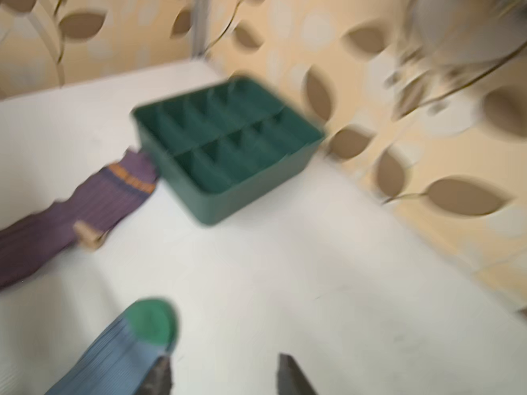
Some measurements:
20 centimetres forward along the gripper axis — would that still leave it short of the purple sock at pixel (39, 235)?
A) Yes
B) No
=> A) Yes
In gripper coordinates, how is the grey-blue sock at pixel (97, 380) offset from the fingertips?
A) right 14 centimetres, down 20 centimetres, forward 14 centimetres
B) left 14 centimetres, up 20 centimetres, forward 14 centimetres
C) right 14 centimetres, up 20 centimetres, forward 14 centimetres
D) left 14 centimetres, down 20 centimetres, forward 14 centimetres
=> D) left 14 centimetres, down 20 centimetres, forward 14 centimetres
If we only count the gripper's forward direction, how far is the green divided tray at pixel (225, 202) from the fingertips?
A) 49 centimetres
B) 32 centimetres
=> B) 32 centimetres
The purple sock at pixel (39, 235), left or right of the fingertips, and how much?
A) right 26 centimetres
B) left 26 centimetres
=> B) left 26 centimetres
am I lined up on the green divided tray to within 3.8 centimetres
A) No
B) Yes
=> A) No
